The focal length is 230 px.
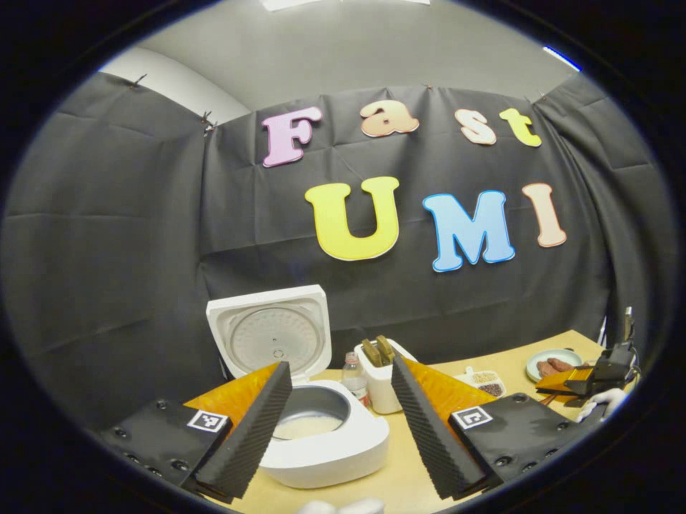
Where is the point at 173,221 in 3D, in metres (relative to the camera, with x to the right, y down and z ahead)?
(-0.711, -0.173, 0.755)

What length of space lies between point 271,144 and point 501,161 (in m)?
1.08

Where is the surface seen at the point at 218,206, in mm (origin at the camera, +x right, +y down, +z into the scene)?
(-577, -268, 924)

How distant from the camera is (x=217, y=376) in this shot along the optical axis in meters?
0.79

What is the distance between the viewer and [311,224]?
887 mm

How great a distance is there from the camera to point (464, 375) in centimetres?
60.4

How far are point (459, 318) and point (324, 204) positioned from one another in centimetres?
75.4

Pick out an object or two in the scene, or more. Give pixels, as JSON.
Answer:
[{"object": "white rice cooker", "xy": [326, 435]}]

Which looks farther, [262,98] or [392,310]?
[262,98]

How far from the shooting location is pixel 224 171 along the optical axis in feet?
3.07

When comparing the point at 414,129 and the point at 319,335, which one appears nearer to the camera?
the point at 319,335

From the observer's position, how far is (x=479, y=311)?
78.4 cm

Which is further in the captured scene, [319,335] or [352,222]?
[352,222]

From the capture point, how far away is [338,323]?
867 mm

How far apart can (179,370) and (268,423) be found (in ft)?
2.97

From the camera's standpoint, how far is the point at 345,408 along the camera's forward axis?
41.8 cm

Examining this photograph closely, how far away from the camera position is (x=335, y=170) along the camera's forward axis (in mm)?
889

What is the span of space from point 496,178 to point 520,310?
2.180ft
